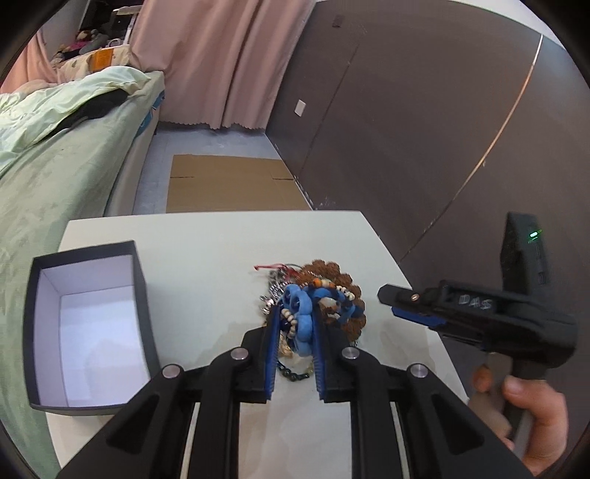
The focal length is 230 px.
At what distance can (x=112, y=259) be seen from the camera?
0.136m

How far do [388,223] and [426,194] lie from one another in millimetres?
180

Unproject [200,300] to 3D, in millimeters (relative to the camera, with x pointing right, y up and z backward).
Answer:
(-87, -44, -193)

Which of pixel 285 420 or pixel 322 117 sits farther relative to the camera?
pixel 322 117

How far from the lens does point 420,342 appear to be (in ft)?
0.784

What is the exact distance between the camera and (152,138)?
1.133m

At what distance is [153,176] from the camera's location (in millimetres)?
927

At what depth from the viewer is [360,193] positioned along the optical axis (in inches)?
33.23

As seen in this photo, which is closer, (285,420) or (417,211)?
(285,420)

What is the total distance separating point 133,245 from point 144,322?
5.7 cm

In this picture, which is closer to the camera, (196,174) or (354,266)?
(354,266)

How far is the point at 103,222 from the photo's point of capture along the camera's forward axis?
19.7cm

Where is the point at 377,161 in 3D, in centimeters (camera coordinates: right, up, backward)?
(30.2, 33.6, -74.8)

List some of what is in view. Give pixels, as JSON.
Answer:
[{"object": "box", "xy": [30, 332]}]

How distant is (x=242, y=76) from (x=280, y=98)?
34.3cm

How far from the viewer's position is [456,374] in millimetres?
216

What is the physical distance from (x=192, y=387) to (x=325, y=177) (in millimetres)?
1067

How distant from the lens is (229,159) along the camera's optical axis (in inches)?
47.81
